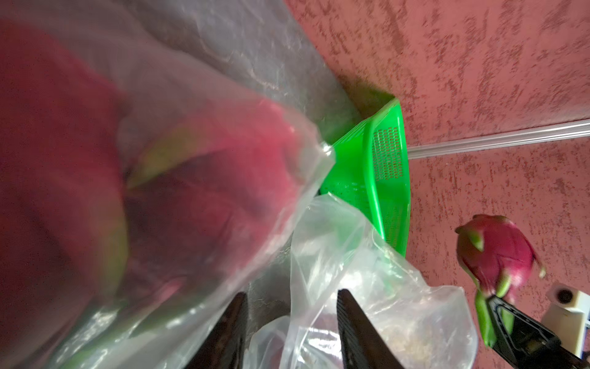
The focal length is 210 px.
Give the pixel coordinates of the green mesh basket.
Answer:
(392,179)

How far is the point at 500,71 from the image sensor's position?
1.296 ft

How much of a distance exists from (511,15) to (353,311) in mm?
455

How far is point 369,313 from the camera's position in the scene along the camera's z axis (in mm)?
181

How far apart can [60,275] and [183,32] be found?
17.3 cm

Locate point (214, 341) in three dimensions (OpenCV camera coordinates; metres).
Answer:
(-0.025, 0.048, 0.067)

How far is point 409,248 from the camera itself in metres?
0.740

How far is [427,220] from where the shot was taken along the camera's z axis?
2.380 feet

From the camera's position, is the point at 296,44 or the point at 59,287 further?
the point at 296,44

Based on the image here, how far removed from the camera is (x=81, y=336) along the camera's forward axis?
9.8 cm

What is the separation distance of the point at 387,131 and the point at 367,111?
0.238 feet

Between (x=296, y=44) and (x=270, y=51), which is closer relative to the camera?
(x=270, y=51)

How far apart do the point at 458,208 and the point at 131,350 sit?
0.854 metres

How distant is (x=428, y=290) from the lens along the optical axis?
8.54 inches

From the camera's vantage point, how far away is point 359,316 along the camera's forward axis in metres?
0.076

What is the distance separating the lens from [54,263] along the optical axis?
0.333 feet

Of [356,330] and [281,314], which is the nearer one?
[356,330]

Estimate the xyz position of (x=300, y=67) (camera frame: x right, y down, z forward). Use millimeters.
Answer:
(12, -167, 318)
